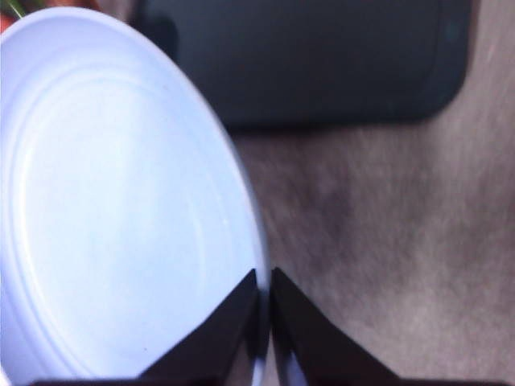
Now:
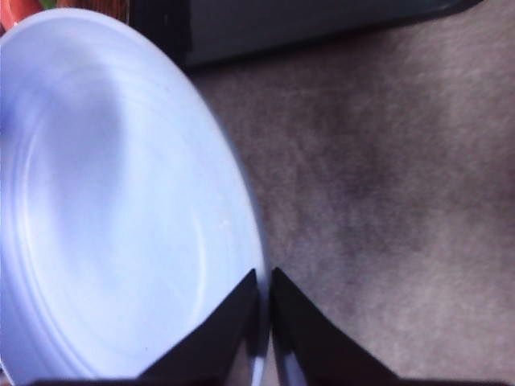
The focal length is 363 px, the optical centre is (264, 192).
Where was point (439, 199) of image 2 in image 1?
[392, 282]
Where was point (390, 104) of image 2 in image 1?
[354, 191]
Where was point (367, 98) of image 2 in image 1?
[335, 183]
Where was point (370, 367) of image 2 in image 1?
on the gripper
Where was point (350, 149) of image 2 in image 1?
[317, 225]
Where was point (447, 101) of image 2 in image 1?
[402, 197]
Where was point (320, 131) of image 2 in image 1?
[292, 205]
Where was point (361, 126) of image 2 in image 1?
[328, 207]
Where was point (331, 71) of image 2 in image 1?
[305, 155]
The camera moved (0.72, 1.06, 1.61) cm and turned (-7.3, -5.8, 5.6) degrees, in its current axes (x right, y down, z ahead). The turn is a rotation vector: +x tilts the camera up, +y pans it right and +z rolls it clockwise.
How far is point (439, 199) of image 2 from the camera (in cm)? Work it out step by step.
In image 1: (392, 282)
Lens distortion: small
With the camera's turn undone = (392, 282) rotated by (7.3, 5.8, -5.6) degrees = (438, 222)
Parallax in y = 222 - 199 = 23 px
Pixels from centre = 222 - 192 = 30 px
Depth = (focal length * move down - pixels from centre * move ahead) / parallax = (363 * 1.06 - 30 * 1.61) / 23 = (384.78 - 48.3) / 23 = 336.48 / 23 = 14.6 cm
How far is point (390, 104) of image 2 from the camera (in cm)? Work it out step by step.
In image 1: (354, 191)
Lens distortion: small
With the camera's turn undone = (354, 191) rotated by (7.3, 5.8, -5.6) degrees = (392, 133)
Parallax in y = 133 - 104 = 29 px
Pixels from centre = 133 - 192 = -59 px
Depth = (focal length * move down - pixels from centre * move ahead) / parallax = (363 * 1.06 - (-59) * 1.61) / 29 = (384.78 - (-94.99)) / 29 = 479.77 / 29 = 16.5 cm
